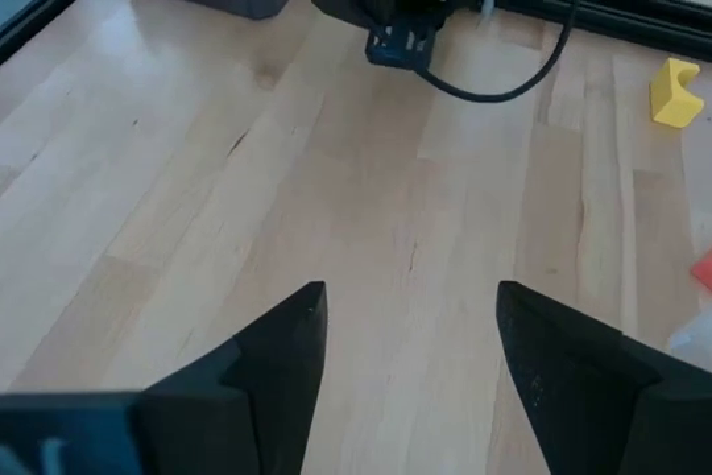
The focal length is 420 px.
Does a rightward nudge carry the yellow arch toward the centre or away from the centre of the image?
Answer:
away from the centre
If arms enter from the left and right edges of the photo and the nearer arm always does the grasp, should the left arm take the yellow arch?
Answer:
no
